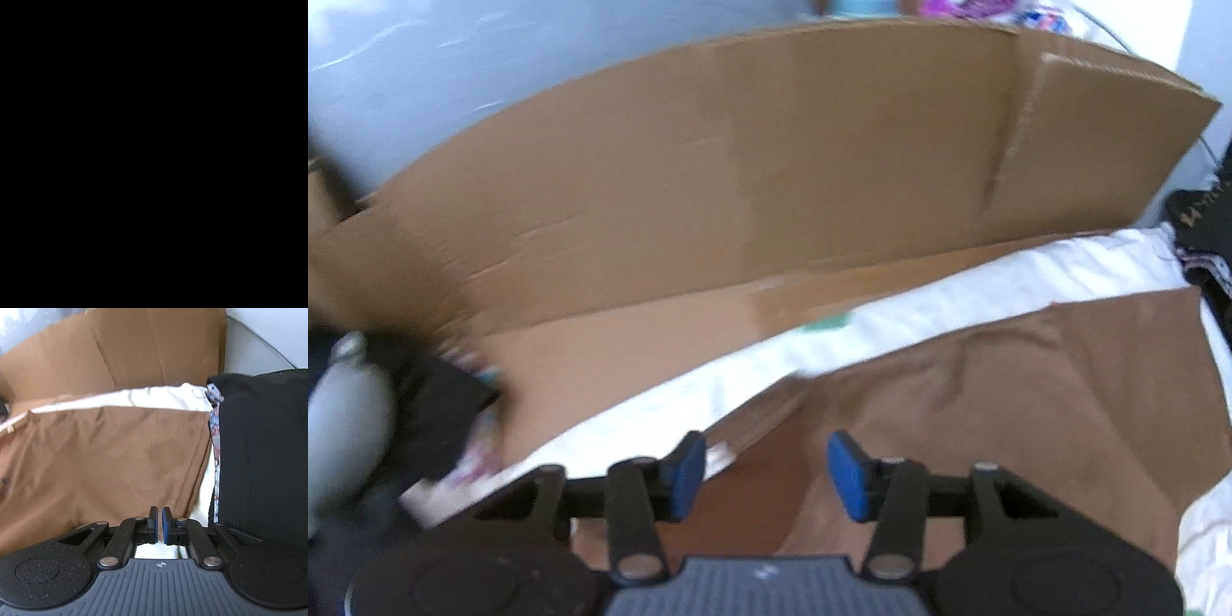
line length the spot at 238,541 to the white cloth near 152,399 (centimetres): 27.7
depth to the black knitted garment near 282,450 (centimetres): 11.7
estimated depth of the spot at 165,318 (centimetres): 21.1
